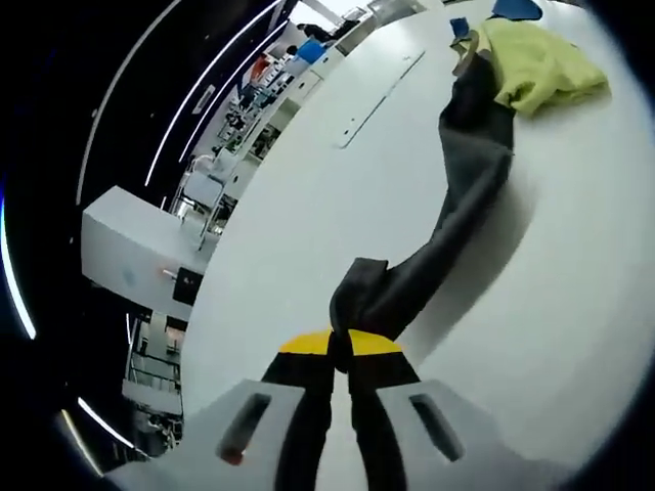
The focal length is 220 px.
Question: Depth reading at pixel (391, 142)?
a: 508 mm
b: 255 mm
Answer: b

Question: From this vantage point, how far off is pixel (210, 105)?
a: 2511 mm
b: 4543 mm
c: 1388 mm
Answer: b

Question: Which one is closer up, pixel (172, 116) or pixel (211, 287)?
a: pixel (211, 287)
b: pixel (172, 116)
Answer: a

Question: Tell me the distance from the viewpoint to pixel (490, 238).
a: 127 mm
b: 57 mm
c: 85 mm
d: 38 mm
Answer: a

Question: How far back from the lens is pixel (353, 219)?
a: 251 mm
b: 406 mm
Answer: a

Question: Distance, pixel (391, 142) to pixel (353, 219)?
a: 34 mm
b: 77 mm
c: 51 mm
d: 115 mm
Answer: d

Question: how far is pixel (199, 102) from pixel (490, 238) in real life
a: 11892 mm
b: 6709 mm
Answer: b

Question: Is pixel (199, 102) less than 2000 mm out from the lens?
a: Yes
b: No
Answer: b

